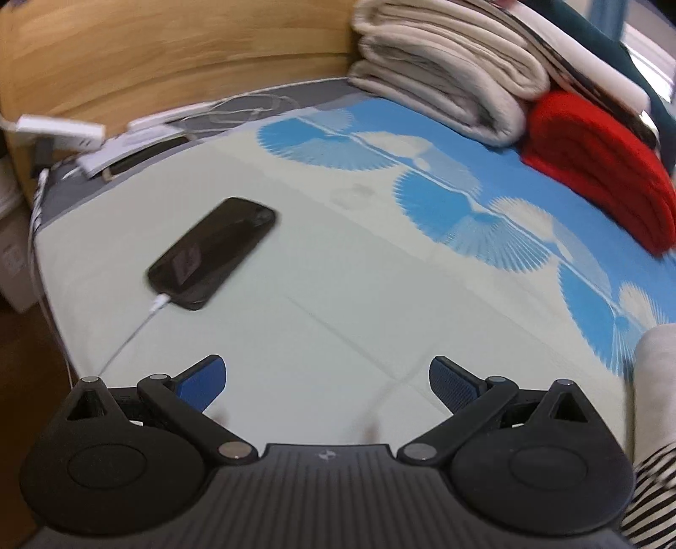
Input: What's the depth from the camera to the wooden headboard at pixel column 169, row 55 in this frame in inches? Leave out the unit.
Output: 18.1
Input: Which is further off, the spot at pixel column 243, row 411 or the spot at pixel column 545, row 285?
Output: spot at pixel column 545, row 285
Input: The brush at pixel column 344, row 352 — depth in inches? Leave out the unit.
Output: Not found
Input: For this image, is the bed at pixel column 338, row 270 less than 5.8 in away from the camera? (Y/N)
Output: N
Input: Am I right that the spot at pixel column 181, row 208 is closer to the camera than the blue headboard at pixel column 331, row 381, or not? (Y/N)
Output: No blue headboard visible
